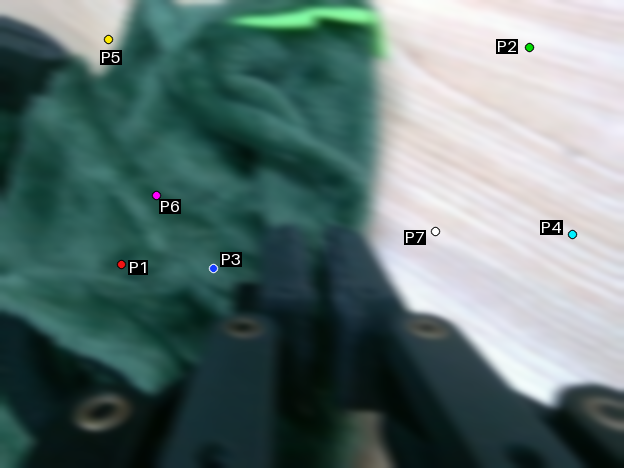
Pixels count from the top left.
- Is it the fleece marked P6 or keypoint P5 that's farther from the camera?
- keypoint P5
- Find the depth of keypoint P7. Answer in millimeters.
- 119 mm
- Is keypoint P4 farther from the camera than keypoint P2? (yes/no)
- no
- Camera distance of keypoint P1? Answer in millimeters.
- 95 mm
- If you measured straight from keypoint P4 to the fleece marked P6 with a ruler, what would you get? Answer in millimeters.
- 107 mm
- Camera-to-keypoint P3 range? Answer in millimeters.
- 92 mm
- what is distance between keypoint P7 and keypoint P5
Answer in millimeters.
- 145 mm
